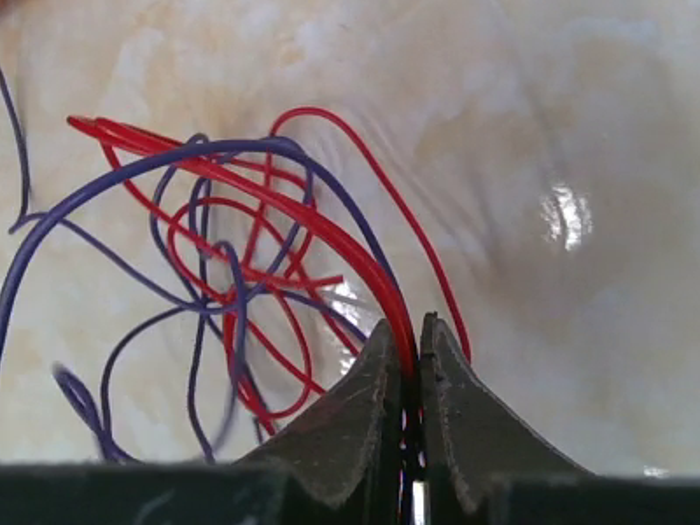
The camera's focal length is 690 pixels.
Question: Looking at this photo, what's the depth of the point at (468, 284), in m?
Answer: 0.168

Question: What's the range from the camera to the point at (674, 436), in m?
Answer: 0.148

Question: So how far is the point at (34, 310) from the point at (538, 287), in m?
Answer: 0.173

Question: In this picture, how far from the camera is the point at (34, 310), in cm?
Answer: 24.5

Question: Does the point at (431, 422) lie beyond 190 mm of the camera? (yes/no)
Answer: no

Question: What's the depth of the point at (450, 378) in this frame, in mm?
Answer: 105

